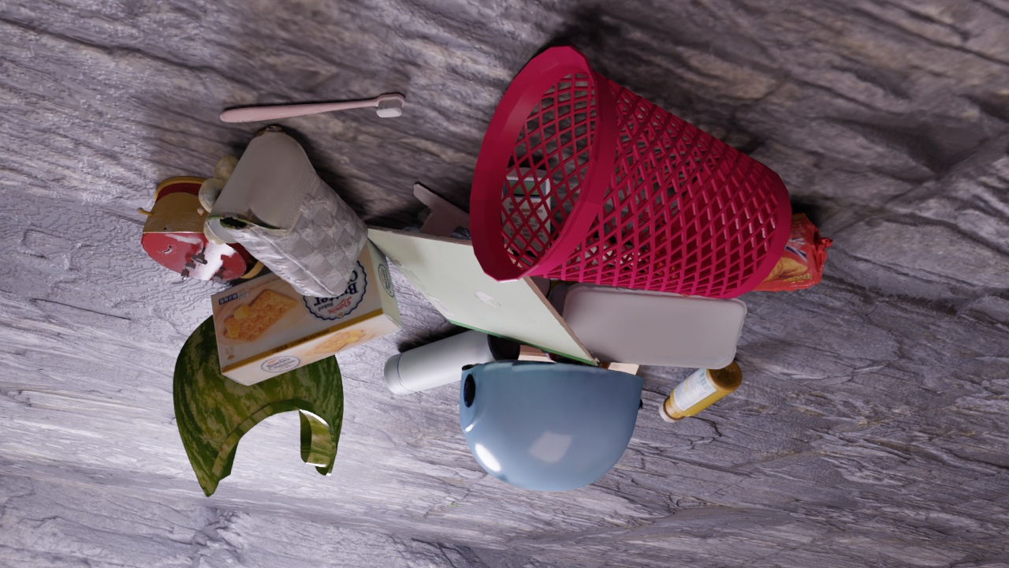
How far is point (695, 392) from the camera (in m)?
1.08
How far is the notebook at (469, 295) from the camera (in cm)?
77.3
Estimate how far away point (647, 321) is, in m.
0.79
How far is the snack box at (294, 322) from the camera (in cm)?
84.3
